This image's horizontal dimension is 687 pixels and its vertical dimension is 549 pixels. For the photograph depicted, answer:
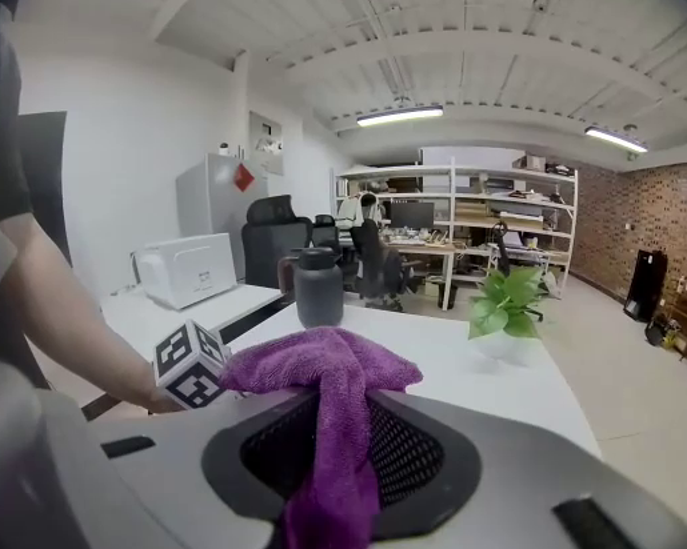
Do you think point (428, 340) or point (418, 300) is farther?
point (418, 300)

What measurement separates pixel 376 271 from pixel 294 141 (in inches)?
74.19

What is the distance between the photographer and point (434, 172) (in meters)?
2.884

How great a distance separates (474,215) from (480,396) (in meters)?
3.020

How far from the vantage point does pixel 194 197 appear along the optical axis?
114.0 centimetres

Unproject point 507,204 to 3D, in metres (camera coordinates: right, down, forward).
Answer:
(2.409, -1.061, 2.415)

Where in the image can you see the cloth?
(326, 380)

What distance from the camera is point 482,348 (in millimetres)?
390

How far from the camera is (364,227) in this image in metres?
1.590

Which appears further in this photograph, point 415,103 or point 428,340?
point 415,103

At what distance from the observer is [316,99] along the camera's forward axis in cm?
242.9

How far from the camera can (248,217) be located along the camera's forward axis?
1.222 meters

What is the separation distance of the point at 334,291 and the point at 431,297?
7.797ft

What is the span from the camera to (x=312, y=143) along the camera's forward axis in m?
2.697

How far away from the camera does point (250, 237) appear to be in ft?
4.094

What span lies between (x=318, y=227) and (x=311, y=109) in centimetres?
189.0

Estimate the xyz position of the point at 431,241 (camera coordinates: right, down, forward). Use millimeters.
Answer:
(1065, -403, 2320)

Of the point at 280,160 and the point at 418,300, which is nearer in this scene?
the point at 280,160
